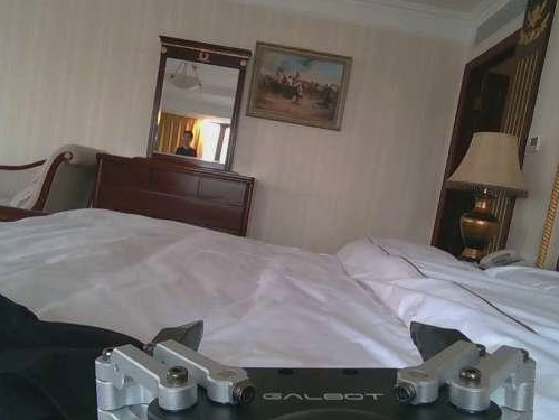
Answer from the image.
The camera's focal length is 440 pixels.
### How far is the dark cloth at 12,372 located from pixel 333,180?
The distance from the dark cloth at 12,372 to pixel 333,180 is 3.50 m.

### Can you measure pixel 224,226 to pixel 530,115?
Between pixel 224,226 and pixel 530,115, the distance is 2.12 m.

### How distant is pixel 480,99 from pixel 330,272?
Going straight from pixel 330,272 to pixel 480,99 covers 3.06 m.

